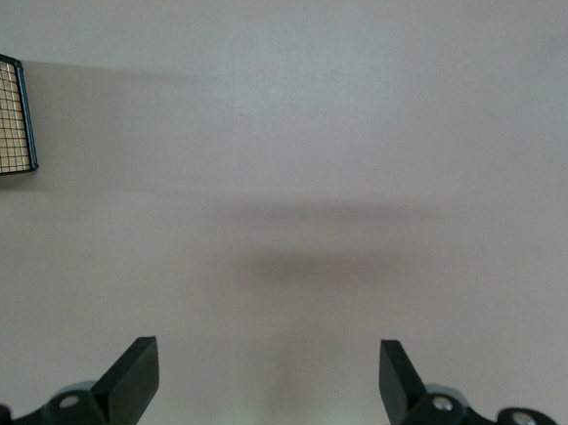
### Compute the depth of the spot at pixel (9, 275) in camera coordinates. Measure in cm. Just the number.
61.4

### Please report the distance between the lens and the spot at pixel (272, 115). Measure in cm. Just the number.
54.2

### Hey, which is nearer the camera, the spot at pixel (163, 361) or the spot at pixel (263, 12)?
spot at pixel (263, 12)

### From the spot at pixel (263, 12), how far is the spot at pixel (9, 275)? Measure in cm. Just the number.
56.3

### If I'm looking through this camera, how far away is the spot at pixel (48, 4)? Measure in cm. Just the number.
52.9

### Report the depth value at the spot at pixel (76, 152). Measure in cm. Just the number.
56.9

